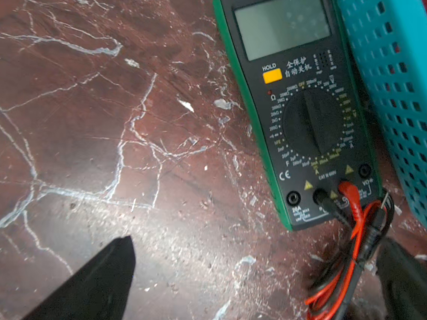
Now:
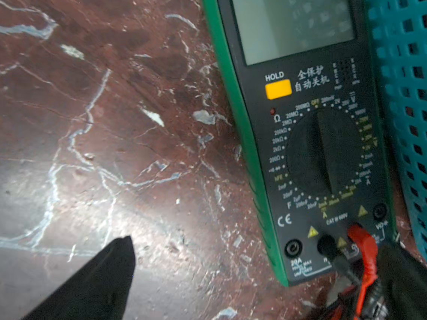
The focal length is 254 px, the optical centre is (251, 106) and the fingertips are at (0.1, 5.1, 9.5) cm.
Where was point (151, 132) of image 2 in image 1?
[185, 117]
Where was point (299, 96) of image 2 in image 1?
[288, 80]
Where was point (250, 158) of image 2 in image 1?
[255, 128]
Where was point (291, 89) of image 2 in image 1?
[282, 75]
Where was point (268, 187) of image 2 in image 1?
[270, 149]
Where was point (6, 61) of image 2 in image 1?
[92, 72]
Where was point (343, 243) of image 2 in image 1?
[335, 195]
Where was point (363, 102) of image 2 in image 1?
[341, 83]
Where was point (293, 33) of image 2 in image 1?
[281, 36]
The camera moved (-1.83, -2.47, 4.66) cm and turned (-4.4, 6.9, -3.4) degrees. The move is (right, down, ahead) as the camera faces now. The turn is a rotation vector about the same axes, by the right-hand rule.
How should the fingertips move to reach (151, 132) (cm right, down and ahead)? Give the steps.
In image 1: (185, 117)
Lens distortion: small
Corrected for the turn = (185, 117) rotated by (4.4, -6.9, 3.4) degrees = (151, 92)
Shift in y = 92 - 132 = -40 px
Pixels from centre = 92 - 106 = -14 px
Depth = (focal length * move down - pixels from centre * move ahead) / shift = (254 * (-2.47) - (-14) * 4.66) / (-40) = (-627.38 - (-65.24)) / (-40) = -562.14 / (-40) = 14.1 cm
Right of the camera = (x - centre x) * depth / focal length = (151 - 251) * 14.1 / 254 = -5.6 cm
Down from the camera = (y - centre y) * depth / focal length = (132 - 106) * 14.1 / 254 = 1.4 cm
From the fingertips = (right, down, depth) - fingertips = (-5.6, 1.4, 14.1) - (0.1, 5.1, 9.5) = (-5.7, -3.7, 4.6) cm
Between the fingers? no
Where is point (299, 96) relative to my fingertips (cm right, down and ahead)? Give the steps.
In image 1: (288, 80)
Lens distortion: small
Corrected for the turn = (288, 80) rotated by (4.4, -6.9, 3.4) degrees = (259, 62)
Shift in x = 259 - 299 = -40 px
Pixels from centre = 259 - 251 = 8 px
Depth = (focal length * move right - pixels from centre * move ahead) / shift = (254 * (-1.83) - 8 * 4.66) / (-40) = (-464.82 - 37.28) / (-40) = -502.1 / (-40) = 12.6 cm
Right of the camera = (x - centre x) * depth / focal length = (299 - 251) * 12.6 / 254 = 2.4 cm
Down from the camera = (y - centre y) * depth / focal length = (96 - 106) * 12.6 / 254 = -0.5 cm
From the fingertips = (right, down, depth) - fingertips = (2.4, -0.5, 12.6) - (0.1, 5.1, 9.5) = (2.3, -5.6, 3.1) cm
Between the fingers? no
